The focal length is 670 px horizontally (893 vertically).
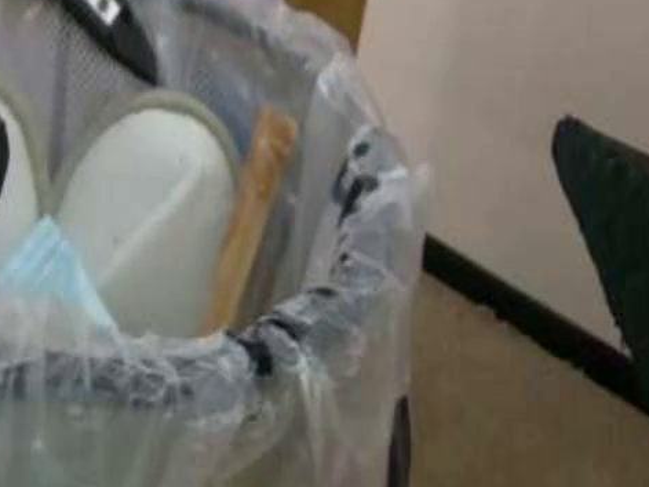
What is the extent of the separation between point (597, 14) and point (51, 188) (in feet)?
2.89

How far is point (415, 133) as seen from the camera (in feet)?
3.92

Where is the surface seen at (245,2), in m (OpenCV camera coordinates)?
(-0.038, -0.087, 0.315)

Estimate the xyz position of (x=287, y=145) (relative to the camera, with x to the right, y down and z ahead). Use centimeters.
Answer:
(-1.7, -3.4, 30.1)

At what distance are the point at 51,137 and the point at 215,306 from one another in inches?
4.16

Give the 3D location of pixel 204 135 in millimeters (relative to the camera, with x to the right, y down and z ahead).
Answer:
(-58, -39, 317)

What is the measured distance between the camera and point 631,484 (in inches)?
35.10

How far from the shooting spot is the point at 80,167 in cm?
31.8

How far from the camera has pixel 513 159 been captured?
111.4cm

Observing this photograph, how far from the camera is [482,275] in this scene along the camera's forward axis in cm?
117.5

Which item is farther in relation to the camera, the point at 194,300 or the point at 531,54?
the point at 531,54

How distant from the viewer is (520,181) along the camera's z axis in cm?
111.6

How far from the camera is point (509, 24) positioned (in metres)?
1.07

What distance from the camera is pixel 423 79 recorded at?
1175 mm

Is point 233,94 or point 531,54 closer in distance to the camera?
point 233,94

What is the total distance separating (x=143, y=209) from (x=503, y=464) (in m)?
0.66

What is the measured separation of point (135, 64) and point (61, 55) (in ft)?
0.12

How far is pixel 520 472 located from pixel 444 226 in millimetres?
411

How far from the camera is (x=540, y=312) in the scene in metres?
1.13

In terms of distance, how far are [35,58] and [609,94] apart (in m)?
0.89
